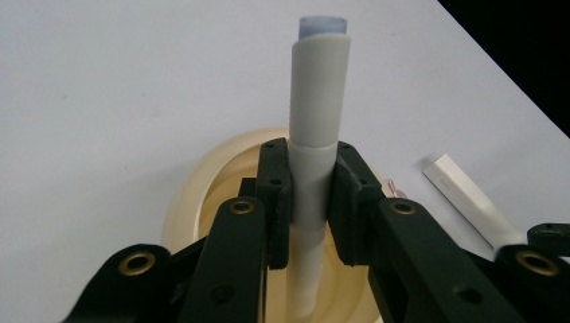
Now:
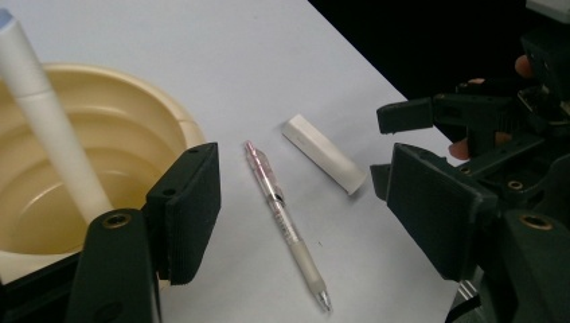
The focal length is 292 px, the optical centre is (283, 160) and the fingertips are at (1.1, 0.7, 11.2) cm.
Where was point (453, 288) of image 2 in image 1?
out of view
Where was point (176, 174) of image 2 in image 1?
[434, 274]
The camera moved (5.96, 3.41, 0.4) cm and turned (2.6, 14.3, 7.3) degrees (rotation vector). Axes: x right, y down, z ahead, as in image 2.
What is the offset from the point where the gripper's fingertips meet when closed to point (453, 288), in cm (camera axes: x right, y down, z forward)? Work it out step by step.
Match in image 1: out of view, so can't triangulate
Estimated depth ≈ 27.1 cm
Right of the camera ≈ 16.0 cm
Down from the camera ≈ 12.0 cm
Offset = (right, down, depth) - fingertips = (16.0, 12.0, 27.1) - (1.1, 0.7, 11.2) = (14.9, 11.3, 15.9) cm
Between the fingers? no
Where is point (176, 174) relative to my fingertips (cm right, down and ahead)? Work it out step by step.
Match in image 1: (434, 274)
Lens distortion: small
Corrected for the turn = (434, 274) rotated by (-2.6, -14.3, -7.3) degrees = (365, 264)
Parallax in x = 365 - 176 = 189 px
Pixels from centre = 365 - 283 = 82 px
Depth = (focal length × move right - pixels from centre × move ahead) / parallax = (292 × 5.96 - 82 × 0.4) / 189 = (1740.32 - 32.8) / 189 = 1707.52 / 189 = 9.0 cm
Right of the camera = (x - centre x) × depth / focal length = (176 - 283) × 9.0 / 292 = -3.3 cm
Down from the camera = (y - centre y) × depth / focal length = (174 - 160) × 9.0 / 292 = 0.4 cm
Offset = (right, down, depth) - fingertips = (-3.3, 0.4, 9.0) - (1.1, 0.7, 11.2) = (-4.4, -0.3, -2.2) cm
Between the fingers? maybe
